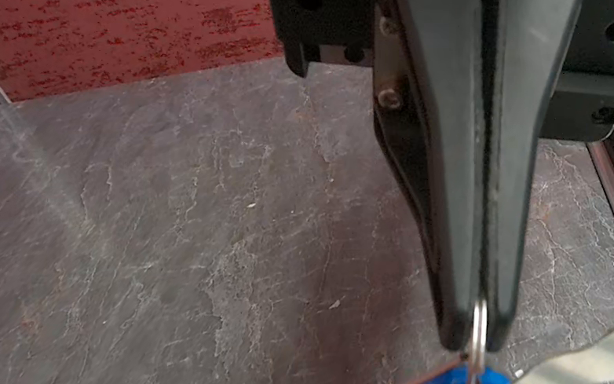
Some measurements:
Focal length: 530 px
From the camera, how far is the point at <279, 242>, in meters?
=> Somewhere near 0.409 meters.
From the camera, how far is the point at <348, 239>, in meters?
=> Somewhere near 0.384 meters.
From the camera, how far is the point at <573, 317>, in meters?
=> Somewhere near 0.268 meters.
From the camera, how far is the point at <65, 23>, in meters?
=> Somewhere near 0.788 meters.
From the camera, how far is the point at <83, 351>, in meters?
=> Somewhere near 0.395 meters.
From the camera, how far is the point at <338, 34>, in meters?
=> Somewhere near 0.145 meters.
